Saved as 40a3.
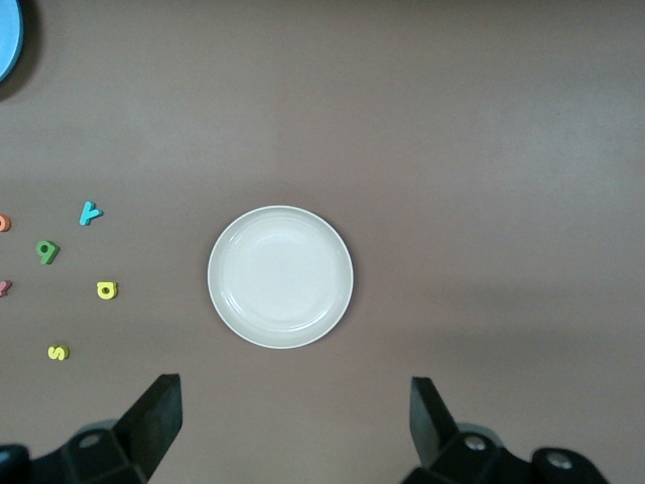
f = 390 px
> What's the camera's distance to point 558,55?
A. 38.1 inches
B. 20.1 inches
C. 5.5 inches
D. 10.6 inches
B
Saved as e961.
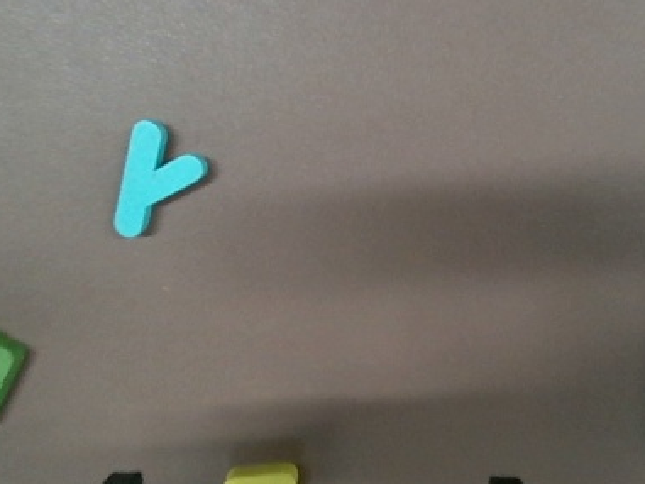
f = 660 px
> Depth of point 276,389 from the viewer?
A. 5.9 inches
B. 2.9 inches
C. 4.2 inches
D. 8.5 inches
D
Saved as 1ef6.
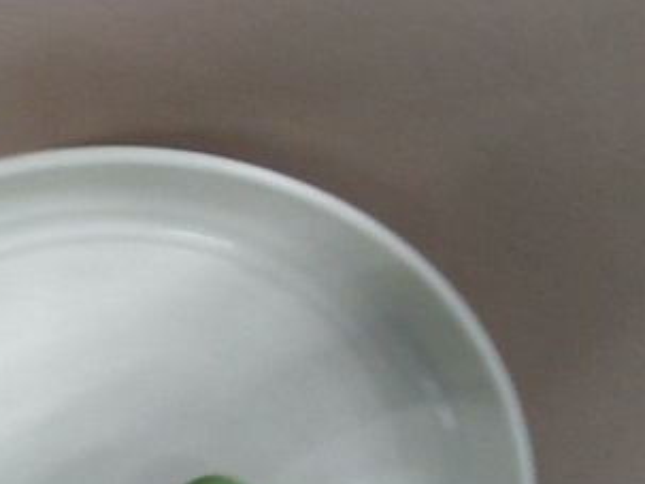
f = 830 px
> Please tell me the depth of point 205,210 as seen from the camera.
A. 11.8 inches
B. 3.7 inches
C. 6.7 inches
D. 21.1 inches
C
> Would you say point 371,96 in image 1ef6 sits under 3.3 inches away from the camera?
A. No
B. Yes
A
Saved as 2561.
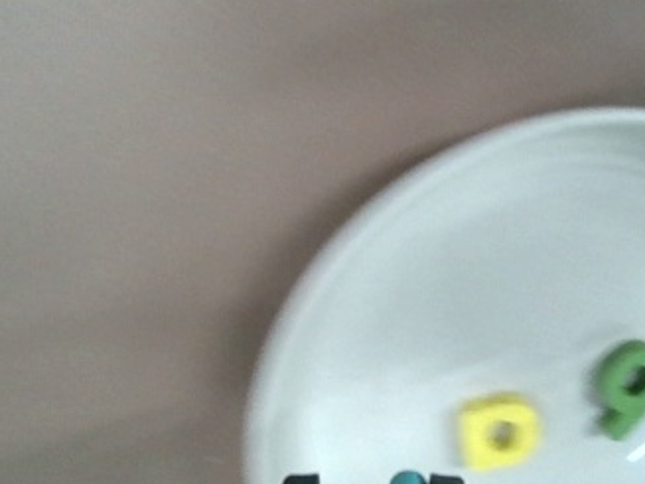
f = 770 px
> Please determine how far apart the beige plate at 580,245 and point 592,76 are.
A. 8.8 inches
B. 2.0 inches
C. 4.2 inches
B
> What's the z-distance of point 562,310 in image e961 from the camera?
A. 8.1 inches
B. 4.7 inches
A
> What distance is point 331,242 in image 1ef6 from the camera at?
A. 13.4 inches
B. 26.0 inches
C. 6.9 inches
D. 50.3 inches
C
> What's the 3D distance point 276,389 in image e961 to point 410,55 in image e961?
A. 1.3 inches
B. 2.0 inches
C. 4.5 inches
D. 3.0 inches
C
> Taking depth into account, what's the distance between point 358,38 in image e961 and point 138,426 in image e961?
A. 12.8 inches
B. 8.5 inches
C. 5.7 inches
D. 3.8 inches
C
